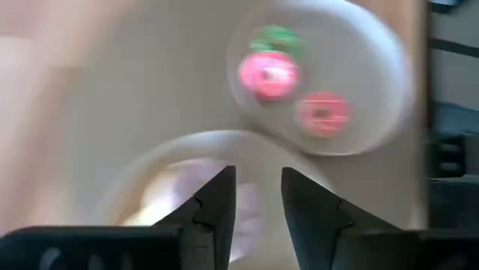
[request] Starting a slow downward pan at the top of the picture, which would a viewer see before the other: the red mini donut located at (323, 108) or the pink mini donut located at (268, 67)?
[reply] The pink mini donut.
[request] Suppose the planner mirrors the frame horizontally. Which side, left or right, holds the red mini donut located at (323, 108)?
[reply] Left.
